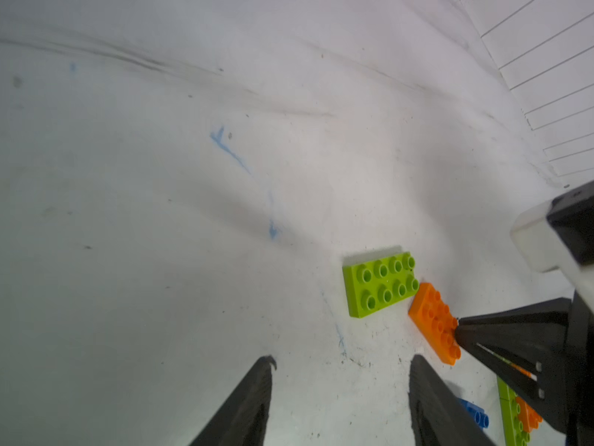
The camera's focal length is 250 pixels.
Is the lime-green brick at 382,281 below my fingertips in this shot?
No.
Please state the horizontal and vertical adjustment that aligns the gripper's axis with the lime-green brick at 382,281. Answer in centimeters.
right 3.8, down 2.4
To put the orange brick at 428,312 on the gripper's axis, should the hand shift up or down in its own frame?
down
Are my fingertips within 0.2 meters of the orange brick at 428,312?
Yes.
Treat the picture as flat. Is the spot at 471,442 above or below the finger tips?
Below.
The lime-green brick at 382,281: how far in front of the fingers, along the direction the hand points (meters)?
0.077
